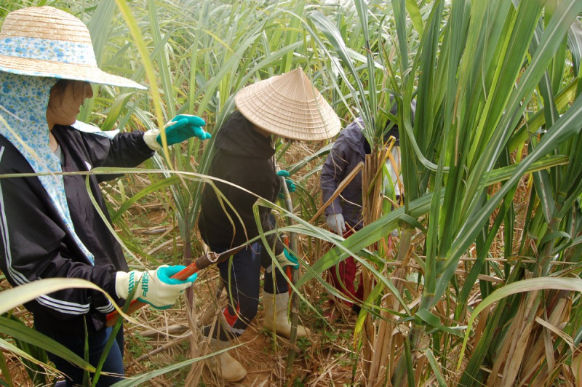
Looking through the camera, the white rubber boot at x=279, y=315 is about 3.19 meters away.
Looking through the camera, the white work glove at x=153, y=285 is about 1.88 meters away.
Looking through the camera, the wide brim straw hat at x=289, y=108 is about 2.39 meters away.
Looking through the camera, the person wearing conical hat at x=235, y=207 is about 2.58 meters away.
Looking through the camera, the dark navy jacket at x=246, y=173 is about 2.50 meters away.
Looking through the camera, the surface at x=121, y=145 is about 2.22 meters away.
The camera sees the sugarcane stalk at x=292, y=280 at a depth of 2.74 meters.
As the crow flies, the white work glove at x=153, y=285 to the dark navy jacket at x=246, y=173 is 0.76 meters.
